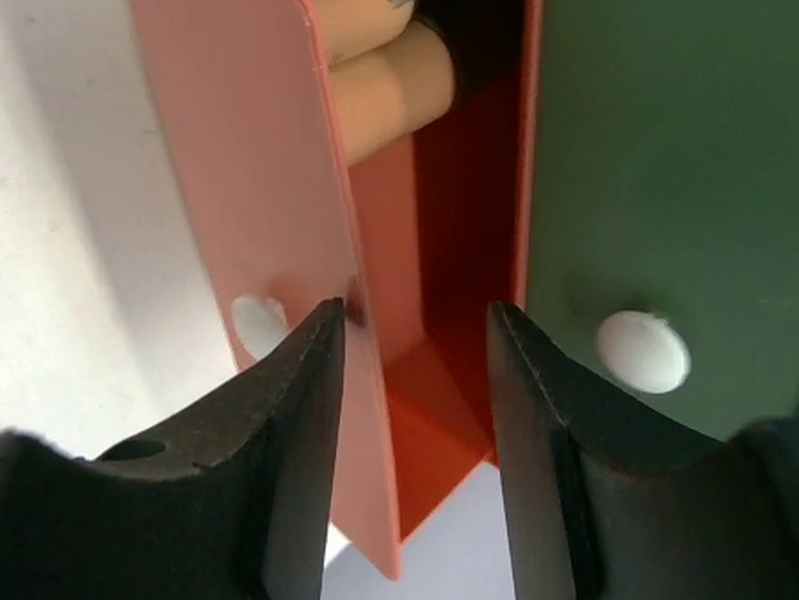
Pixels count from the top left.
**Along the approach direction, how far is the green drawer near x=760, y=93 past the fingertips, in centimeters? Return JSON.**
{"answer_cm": 1.2}

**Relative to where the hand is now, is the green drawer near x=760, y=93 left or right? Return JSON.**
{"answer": "right"}

